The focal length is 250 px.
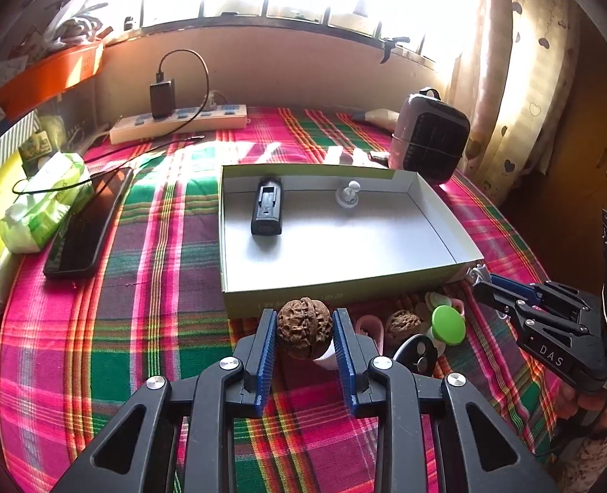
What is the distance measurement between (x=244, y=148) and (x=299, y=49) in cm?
32.8

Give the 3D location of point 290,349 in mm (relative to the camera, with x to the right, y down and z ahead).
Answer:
(-6, 47, 107)

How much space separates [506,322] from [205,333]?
294 mm

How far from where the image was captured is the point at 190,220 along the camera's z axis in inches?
8.55

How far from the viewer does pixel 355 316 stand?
0.18 meters

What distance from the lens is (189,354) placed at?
0.14 metres

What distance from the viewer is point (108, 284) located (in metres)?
0.16

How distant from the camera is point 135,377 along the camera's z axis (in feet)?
0.39

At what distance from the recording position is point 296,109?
19.47 inches

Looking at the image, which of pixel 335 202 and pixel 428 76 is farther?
pixel 428 76

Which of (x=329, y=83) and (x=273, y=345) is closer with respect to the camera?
(x=273, y=345)

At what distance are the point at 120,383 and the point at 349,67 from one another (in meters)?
0.68

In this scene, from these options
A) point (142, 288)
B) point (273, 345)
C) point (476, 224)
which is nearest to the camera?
point (273, 345)

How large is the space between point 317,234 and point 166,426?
0.647 feet

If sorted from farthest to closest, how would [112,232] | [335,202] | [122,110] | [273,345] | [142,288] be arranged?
[122,110], [335,202], [112,232], [142,288], [273,345]

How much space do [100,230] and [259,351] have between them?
8.30 inches

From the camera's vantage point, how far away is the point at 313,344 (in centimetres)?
10.6

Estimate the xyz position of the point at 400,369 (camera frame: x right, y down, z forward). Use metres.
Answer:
(0.033, 0.041, 0.072)

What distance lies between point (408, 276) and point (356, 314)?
0.05 meters

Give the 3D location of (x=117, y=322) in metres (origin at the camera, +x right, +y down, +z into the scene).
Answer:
(-0.138, 0.055, 0.139)

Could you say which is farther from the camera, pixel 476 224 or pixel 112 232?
pixel 476 224

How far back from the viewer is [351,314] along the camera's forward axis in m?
0.18

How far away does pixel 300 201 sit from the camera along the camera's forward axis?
257 millimetres
